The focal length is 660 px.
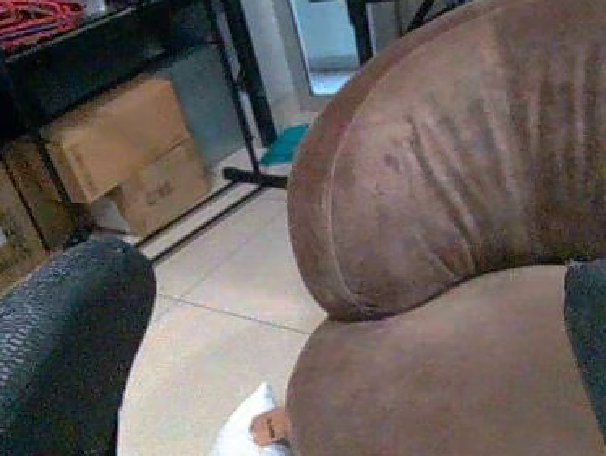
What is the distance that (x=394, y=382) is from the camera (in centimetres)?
76.6

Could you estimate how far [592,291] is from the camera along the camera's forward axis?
0.092 metres

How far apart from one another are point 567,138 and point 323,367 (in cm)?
43.3

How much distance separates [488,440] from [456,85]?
465 mm

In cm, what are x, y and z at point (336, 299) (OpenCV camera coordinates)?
(4.6, 9.7, 90.4)

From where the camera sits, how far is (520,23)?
0.880m

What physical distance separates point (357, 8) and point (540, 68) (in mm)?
491

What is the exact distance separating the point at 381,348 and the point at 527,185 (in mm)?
297

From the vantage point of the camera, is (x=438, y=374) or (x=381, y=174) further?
(x=381, y=174)

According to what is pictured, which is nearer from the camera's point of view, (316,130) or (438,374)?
(438,374)

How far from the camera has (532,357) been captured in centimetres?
73.8

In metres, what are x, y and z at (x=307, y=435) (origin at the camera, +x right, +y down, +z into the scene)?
(0.005, 0.243, 0.774)

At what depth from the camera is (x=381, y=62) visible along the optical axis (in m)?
0.924

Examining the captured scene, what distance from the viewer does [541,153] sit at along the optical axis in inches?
34.38

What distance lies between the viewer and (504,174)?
893 millimetres

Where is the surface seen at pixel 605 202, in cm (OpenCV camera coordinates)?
(39.0, -3.3, 85.0)

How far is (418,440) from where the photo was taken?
2.238ft

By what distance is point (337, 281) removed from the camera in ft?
2.898

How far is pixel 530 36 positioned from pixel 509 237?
272 mm

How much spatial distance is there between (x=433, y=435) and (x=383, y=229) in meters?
0.286
